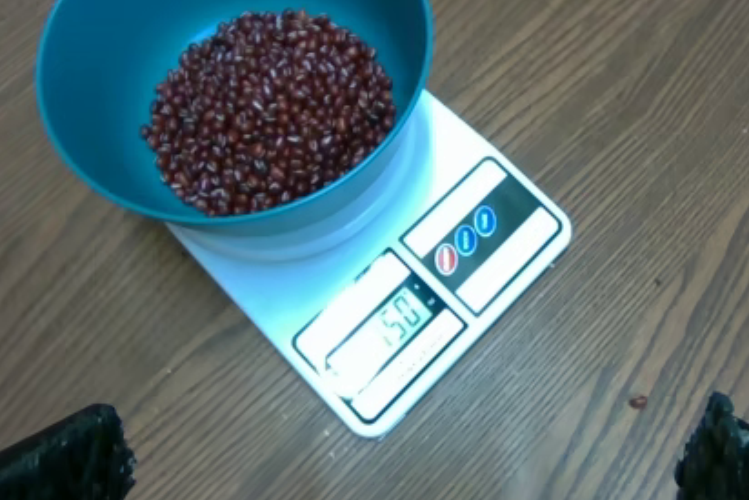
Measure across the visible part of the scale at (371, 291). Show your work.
True size ≈ 15.0 cm
Opposite edges: (269, 337), (485, 140)
Apparent size = √((485 − 269)² + (337 − 140)²) = 292 px
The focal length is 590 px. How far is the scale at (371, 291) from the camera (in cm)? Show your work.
Depth = focal length × true size ÷ apparent size = 590 × 15.0 ÷ 292 = 30.3 cm
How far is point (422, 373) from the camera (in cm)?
28.3
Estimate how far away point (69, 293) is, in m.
0.317
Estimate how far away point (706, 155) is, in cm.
33.6
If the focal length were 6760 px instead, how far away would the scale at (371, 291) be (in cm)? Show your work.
Depth = focal length × true size ÷ apparent size = 6760 × 15.0 ÷ 292 = 347.3 cm
